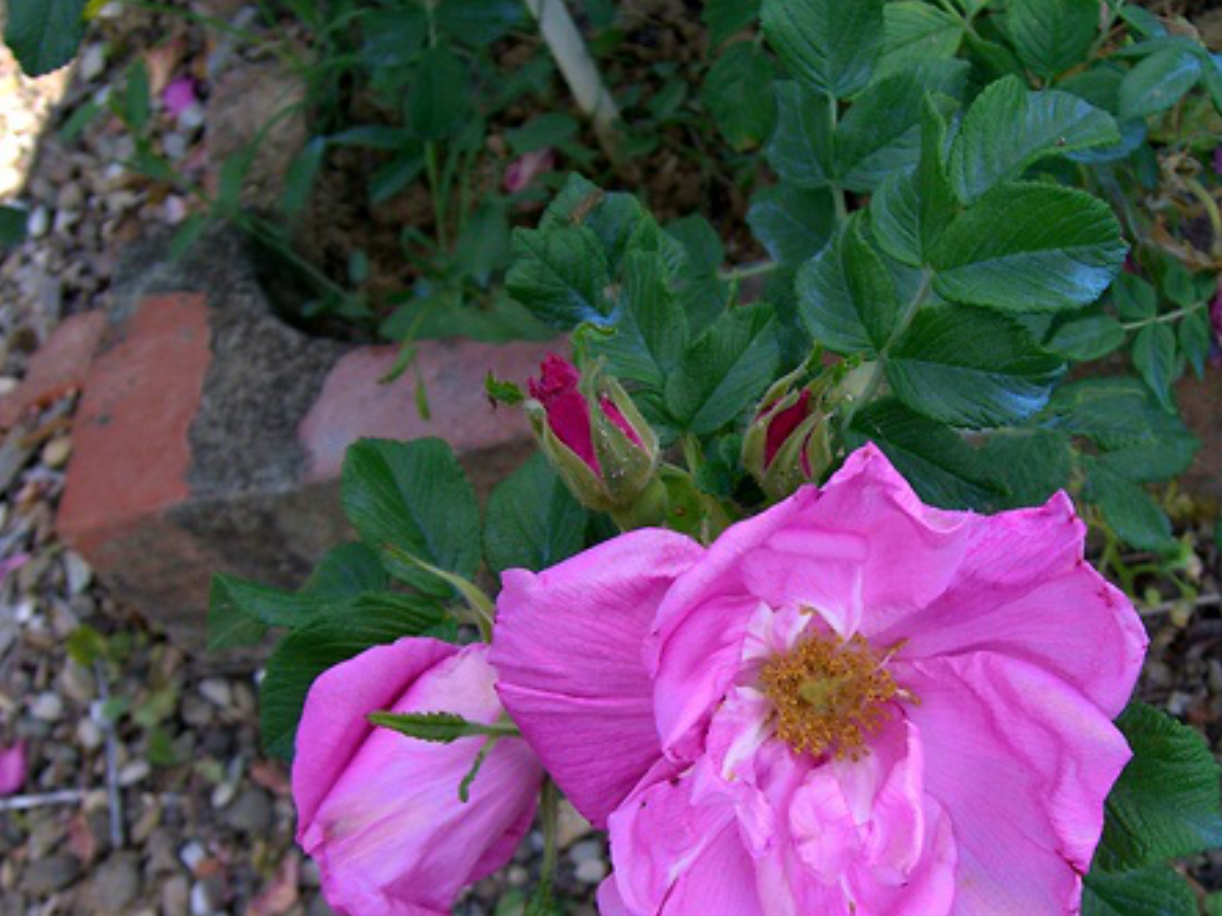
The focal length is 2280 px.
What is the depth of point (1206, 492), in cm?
61.1
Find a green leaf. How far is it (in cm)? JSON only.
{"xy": [1030, 249], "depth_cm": 38.8}
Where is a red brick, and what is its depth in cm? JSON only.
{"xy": [136, 423], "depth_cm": 63.1}
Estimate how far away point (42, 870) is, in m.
0.676
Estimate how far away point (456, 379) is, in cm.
60.3
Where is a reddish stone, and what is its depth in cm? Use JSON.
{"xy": [398, 401], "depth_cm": 60.3}
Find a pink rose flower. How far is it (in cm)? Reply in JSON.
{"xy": [828, 740], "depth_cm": 37.7}
